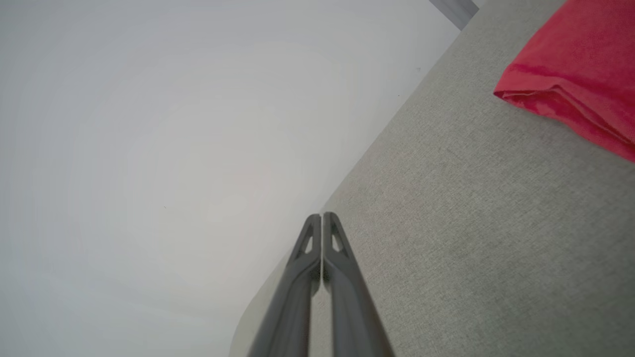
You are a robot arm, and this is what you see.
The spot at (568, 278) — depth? Around 13.0 cm.
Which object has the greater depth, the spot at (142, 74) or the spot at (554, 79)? The spot at (142, 74).
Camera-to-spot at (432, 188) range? Around 24.3 cm.
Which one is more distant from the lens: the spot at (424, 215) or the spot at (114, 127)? The spot at (114, 127).
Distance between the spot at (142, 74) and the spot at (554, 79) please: Around 55.5 cm.
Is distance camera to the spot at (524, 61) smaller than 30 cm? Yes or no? Yes.
